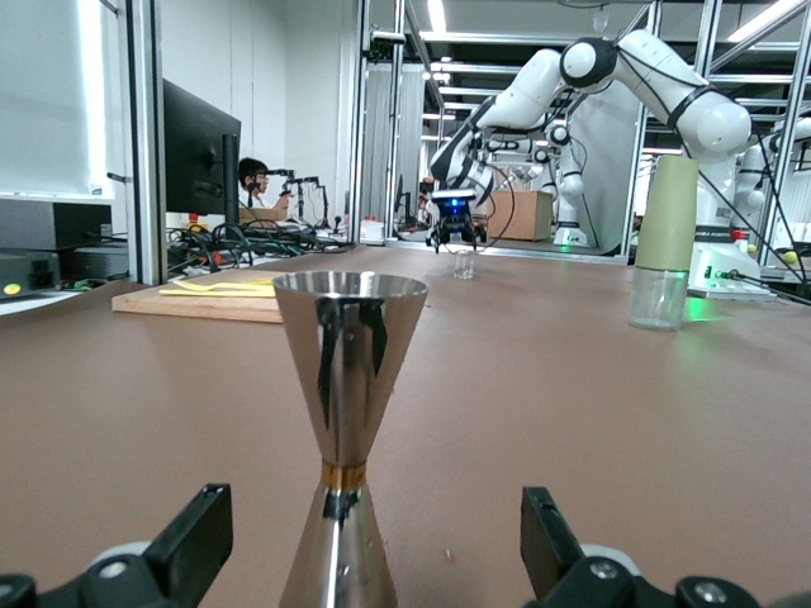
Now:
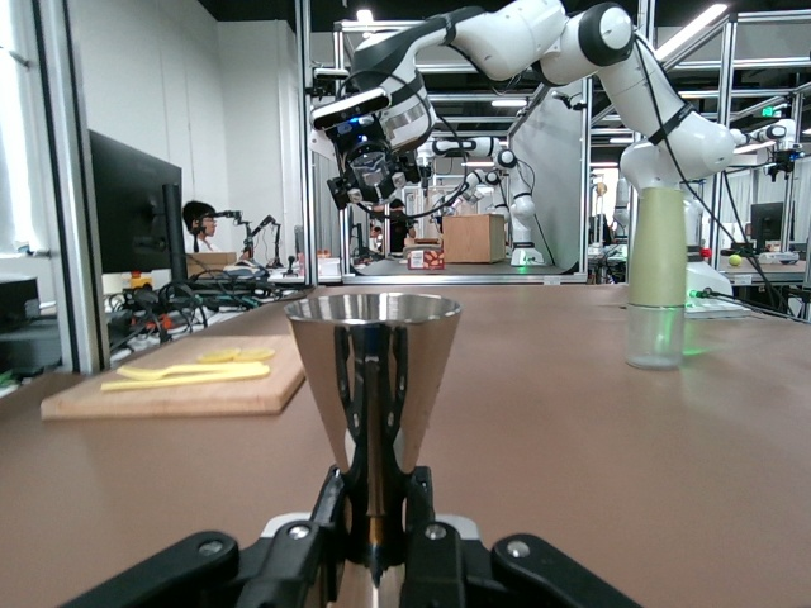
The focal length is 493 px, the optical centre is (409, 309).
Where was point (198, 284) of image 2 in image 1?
[248, 231]
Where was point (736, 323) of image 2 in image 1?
[757, 305]
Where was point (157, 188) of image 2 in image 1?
[218, 137]
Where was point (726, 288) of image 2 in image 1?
[754, 272]
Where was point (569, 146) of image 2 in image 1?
[626, 127]
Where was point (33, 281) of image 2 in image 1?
[108, 208]
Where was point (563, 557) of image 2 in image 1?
on the gripper
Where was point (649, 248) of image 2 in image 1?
[659, 214]
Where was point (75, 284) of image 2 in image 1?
[143, 208]
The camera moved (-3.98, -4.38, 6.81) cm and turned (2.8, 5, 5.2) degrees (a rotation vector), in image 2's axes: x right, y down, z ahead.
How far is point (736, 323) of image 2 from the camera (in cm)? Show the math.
In image 1: (757, 305)
Lens distortion: small
With the camera's turn undone = (757, 305) rotated by (-2.8, -5, -5.2) degrees = (695, 301)
Shift in x = 695 - 736 = -41 px
Pixels from centre = 695 - 409 = 286 px
Depth = (focal length * move right - pixels from centre * move ahead) / shift = (493 * (-3.98) - 286 * 6.81) / (-41) = (-1962.14 - 1947.66) / (-41) = -3909.8 / (-41) = 95.4 cm
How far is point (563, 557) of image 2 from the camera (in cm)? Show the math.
In image 1: it moves with the camera, so can't triangulate
Depth by eye ~ 10.7 cm
